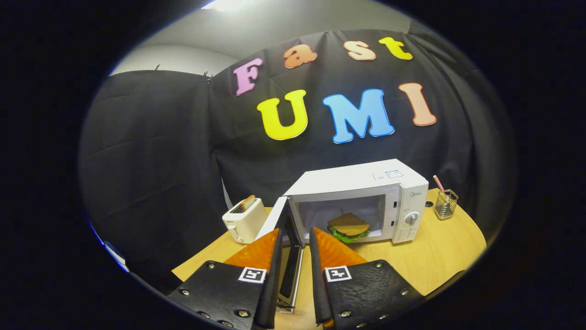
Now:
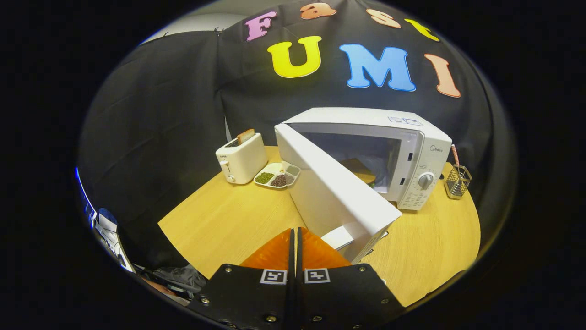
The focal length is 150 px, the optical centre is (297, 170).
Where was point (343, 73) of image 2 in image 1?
[328, 129]
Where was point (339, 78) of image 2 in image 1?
[325, 134]
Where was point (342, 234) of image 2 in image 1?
hidden
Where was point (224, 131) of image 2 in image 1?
[222, 194]
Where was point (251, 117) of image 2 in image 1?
[247, 180]
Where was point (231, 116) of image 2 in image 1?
[228, 178]
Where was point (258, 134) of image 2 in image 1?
[259, 200]
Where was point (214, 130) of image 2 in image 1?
[212, 189]
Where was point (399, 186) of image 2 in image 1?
[391, 227]
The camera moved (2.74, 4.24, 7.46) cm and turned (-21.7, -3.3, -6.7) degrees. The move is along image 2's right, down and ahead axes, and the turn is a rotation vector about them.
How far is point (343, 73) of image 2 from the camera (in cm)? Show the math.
In image 1: (328, 129)
Lens distortion: too large to triangulate
Depth by eye ≈ 53.9 cm
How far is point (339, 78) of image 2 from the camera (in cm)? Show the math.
In image 1: (325, 134)
Lens distortion: too large to triangulate
Depth by eye ≈ 56.4 cm
